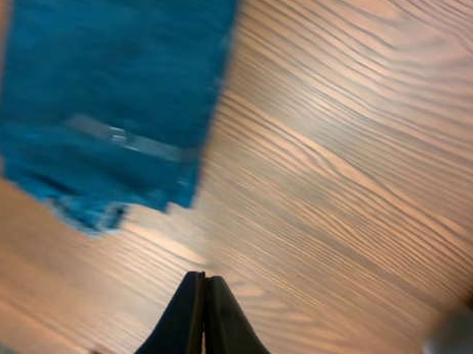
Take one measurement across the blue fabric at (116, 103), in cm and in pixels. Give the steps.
True span: about 18.4 cm
Opposite edges: (0, 87), (211, 117)
Span in pixels = sqrt((211 - 0)^2 + (117 - 87)^2) = 213 px
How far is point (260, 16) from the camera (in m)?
0.28
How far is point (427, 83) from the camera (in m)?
0.27
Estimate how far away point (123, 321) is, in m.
0.40
